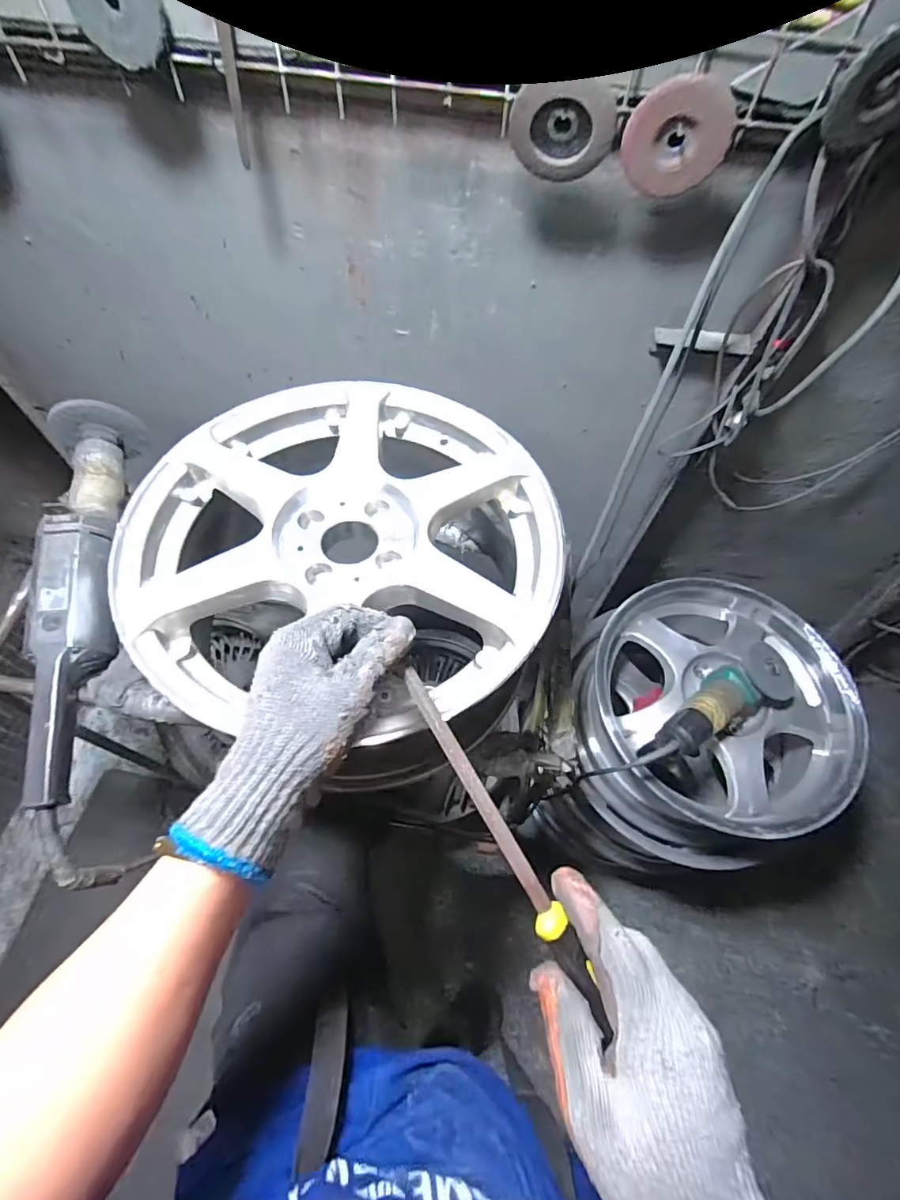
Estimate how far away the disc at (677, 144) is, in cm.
47.8
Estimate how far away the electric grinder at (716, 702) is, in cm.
79.0
